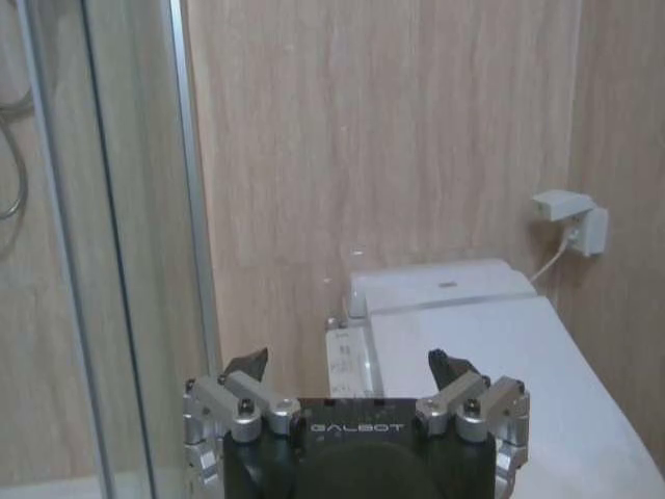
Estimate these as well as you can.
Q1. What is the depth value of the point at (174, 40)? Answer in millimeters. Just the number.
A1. 836

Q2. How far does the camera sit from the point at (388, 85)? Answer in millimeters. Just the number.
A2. 923

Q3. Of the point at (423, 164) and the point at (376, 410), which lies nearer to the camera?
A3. point at (376, 410)

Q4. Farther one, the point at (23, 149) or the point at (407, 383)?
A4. point at (23, 149)

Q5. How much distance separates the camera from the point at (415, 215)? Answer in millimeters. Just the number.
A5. 990

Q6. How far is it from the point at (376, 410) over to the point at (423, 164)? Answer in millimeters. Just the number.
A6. 883

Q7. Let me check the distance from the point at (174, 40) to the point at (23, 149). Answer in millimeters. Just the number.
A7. 458

